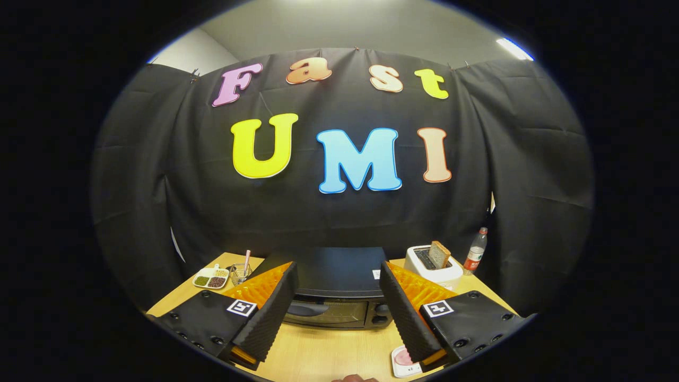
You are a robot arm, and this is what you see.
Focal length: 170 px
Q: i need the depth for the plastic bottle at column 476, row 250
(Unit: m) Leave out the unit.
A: 0.464
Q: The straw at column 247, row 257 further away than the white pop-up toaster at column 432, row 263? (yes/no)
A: Yes
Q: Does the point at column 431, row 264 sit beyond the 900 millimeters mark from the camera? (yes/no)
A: No
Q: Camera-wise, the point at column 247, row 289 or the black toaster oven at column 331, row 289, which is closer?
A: point at column 247, row 289
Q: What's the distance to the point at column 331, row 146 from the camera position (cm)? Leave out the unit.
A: 67.8
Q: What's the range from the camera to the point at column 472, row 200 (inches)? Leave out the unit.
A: 29.0
